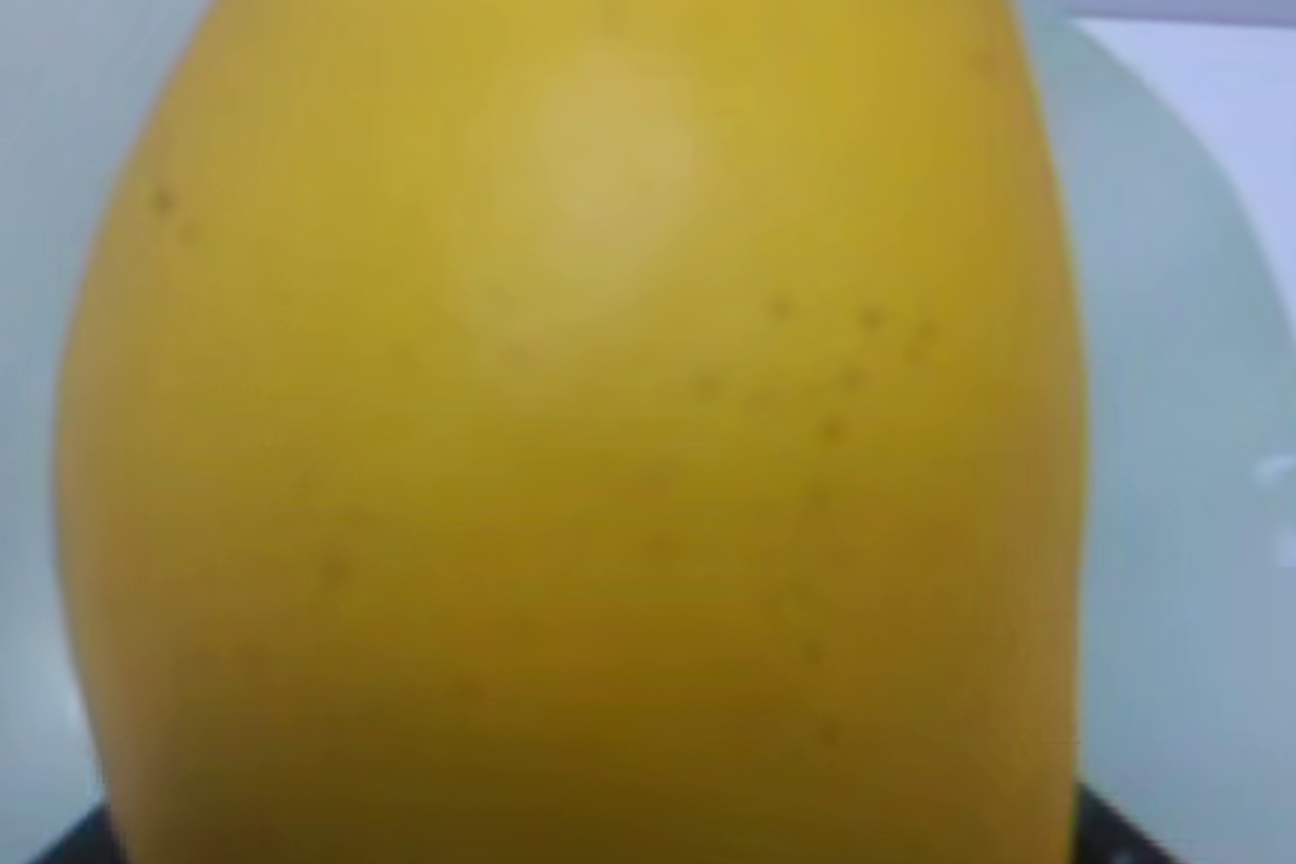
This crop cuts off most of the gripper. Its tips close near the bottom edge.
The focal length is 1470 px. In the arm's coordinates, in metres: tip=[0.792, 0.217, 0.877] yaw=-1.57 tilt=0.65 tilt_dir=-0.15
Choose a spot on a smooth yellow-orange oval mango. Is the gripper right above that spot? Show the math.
Smooth yellow-orange oval mango: pixel (571, 430)
Spot straight below the gripper: (595, 852)
Offset right in the picture ≈ -0.009 m
Offset up in the picture ≈ 0.018 m
Picture right, in the arm's axes = (cos(yaw), sin(yaw)) = (cos(-1.57), sin(-1.57)) = (0.001, -1.000)
Picture up, in the arm's axes = (-sin(yaw), cos(yaw)) = (1.000, 0.001)
Move = offset right × picture right + offset up × picture up = -0.009 × (0.001, -1.000) + 0.018 × (1.000, 0.001) = (0.018, 0.009) m
Target = tip + move = (0.792, 0.217) + (0.018, 0.009) = (0.810, 0.226) m
Distance to move = √(0.018² + 0.009²) = 0.02012 m
Lined up (within 0.02 m)? 0.02012 ≥ 0.02, so no
